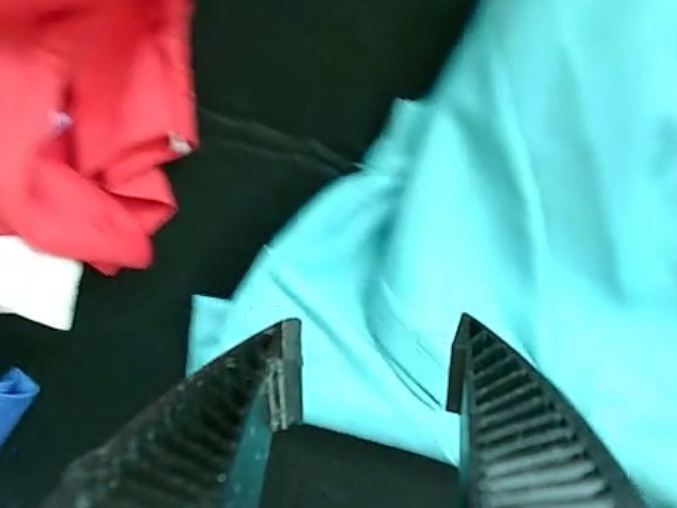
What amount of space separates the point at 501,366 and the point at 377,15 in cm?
14.6

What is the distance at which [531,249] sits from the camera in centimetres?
23.4

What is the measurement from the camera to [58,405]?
0.869ft

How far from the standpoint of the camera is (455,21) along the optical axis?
221mm

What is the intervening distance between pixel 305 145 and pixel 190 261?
59 mm

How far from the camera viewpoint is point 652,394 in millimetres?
250

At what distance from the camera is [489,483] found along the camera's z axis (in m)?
0.09

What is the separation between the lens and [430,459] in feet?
0.86

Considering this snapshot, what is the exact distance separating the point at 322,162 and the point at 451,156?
0.04 metres

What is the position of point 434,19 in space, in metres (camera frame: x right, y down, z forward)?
(0.032, -0.077, 0.221)

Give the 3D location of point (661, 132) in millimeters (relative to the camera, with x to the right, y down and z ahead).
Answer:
(105, -39, 217)

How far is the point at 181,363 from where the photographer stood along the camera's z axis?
0.26 m

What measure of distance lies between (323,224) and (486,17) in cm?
8.7

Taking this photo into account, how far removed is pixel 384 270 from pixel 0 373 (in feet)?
0.50

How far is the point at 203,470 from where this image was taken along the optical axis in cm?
9.3

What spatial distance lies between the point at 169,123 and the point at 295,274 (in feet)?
0.22

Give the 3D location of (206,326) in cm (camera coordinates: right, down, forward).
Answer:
(-4.8, 2.7, 24.9)

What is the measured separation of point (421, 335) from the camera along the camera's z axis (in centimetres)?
24.1
